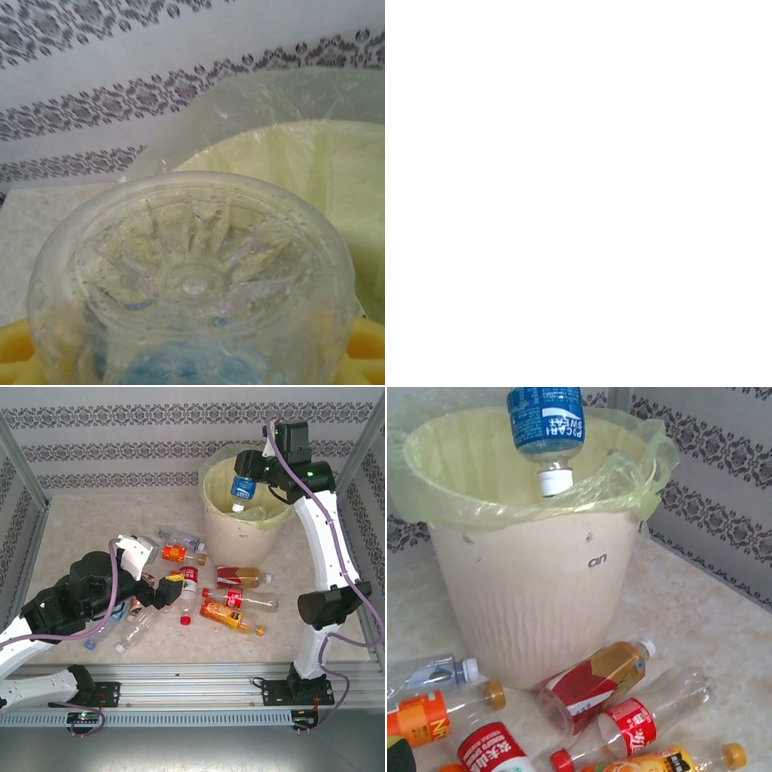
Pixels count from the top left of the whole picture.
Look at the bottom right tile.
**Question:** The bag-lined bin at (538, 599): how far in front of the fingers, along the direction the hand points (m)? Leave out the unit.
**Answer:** 0.293

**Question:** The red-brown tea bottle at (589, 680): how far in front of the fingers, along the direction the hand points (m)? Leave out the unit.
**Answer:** 0.330

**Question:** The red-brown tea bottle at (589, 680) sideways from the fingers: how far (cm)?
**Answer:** 1.3 left

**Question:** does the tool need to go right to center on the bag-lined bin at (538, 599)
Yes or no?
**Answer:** No.

